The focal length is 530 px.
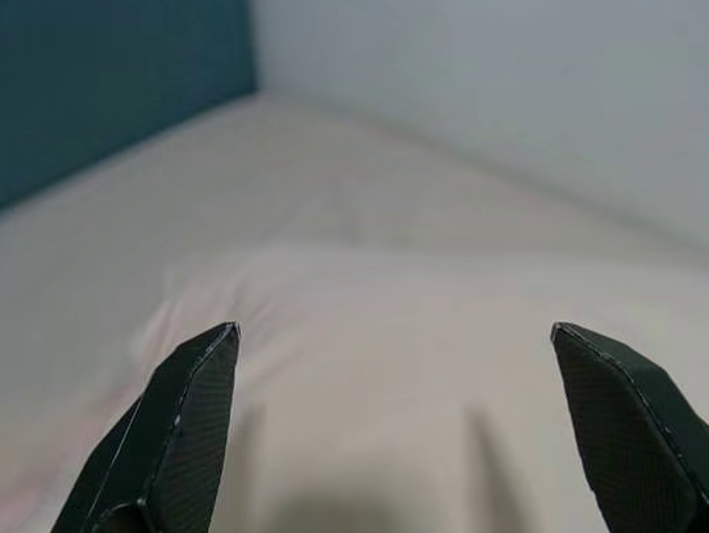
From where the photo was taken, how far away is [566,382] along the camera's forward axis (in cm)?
10.7

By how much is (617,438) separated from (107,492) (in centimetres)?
7.6

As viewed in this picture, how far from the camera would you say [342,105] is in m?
0.883

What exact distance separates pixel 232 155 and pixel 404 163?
10.70 inches

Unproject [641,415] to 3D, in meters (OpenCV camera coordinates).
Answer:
(0.043, 0.022, 0.079)

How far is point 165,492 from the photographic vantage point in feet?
0.234

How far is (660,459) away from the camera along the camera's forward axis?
0.243ft

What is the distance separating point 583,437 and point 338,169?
0.744 metres

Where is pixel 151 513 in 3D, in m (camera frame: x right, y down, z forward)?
(-0.026, 0.032, 0.068)

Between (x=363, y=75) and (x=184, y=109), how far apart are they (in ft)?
1.004

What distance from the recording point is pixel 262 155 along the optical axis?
0.841 m

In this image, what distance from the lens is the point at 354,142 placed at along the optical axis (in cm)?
85.2

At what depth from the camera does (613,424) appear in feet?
0.284

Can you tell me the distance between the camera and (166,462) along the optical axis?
7.2 cm

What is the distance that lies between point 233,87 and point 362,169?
30.5 centimetres

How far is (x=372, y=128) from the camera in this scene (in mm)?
866

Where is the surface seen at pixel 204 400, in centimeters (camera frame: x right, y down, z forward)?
(-2.5, 2.2, 8.8)

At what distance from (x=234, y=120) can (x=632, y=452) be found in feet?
2.948
